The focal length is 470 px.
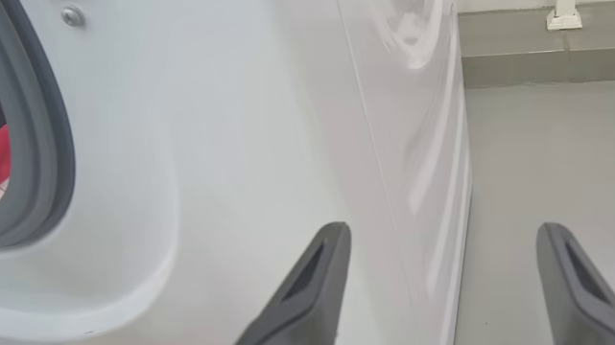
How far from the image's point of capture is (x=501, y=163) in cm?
73.7

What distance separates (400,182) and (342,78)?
111mm

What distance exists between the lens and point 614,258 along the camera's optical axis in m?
0.527

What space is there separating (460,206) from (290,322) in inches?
20.35

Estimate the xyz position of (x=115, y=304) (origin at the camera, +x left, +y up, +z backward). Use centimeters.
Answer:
(12.9, -9.2, -36.7)

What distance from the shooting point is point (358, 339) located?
289mm

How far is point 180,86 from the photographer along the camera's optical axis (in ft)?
0.663

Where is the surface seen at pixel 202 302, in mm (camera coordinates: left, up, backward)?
(60, -79, -308)

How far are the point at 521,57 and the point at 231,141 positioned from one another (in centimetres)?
83.3

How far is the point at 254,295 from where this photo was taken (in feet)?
0.943

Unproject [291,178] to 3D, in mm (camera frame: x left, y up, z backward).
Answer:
(6, -3, -217)

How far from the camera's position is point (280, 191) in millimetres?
224

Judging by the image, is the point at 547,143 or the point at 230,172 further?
the point at 547,143

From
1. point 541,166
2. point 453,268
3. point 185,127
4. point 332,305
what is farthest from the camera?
point 541,166

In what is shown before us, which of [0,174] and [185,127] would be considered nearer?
[185,127]

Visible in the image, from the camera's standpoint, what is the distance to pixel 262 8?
0.553 ft

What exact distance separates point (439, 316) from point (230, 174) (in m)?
0.286

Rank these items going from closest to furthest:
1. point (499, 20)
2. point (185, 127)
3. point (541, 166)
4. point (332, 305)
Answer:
point (332, 305)
point (185, 127)
point (541, 166)
point (499, 20)

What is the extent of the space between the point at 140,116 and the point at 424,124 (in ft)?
0.678

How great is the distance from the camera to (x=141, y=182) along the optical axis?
28.1 centimetres

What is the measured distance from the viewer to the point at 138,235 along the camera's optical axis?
0.314 metres

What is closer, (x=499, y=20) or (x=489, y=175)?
(x=489, y=175)

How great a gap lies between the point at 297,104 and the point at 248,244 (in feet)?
0.316
